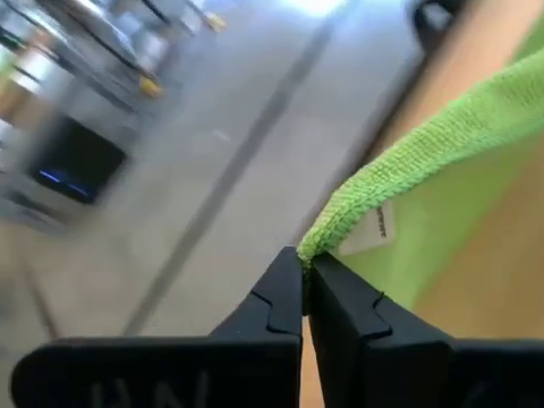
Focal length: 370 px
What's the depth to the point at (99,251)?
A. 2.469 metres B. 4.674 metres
A
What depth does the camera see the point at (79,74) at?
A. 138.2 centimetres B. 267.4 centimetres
B
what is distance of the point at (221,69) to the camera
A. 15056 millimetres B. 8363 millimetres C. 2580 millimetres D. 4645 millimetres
C
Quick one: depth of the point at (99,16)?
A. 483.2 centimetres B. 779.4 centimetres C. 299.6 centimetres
C
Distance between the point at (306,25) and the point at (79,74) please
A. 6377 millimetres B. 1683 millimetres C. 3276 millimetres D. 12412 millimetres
B
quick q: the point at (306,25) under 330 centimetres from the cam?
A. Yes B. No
A
